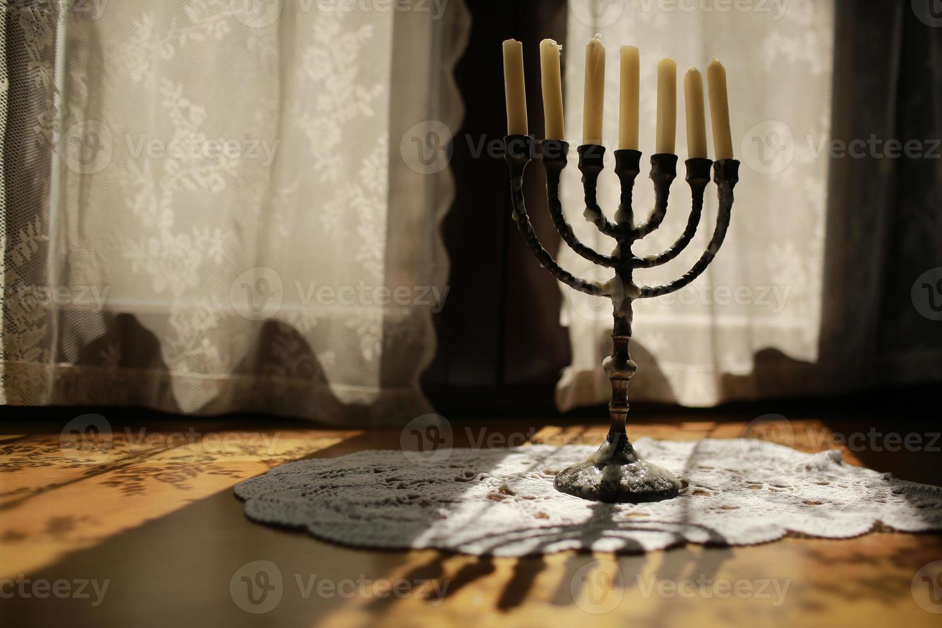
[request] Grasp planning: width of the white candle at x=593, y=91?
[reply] Close to 14 mm.
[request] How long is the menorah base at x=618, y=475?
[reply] 91 mm end to end.
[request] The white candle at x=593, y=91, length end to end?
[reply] 78 mm, roughly.
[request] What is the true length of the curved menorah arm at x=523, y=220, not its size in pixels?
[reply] About 132 mm, I think.
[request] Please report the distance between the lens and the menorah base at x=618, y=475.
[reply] I'd say 728 mm.
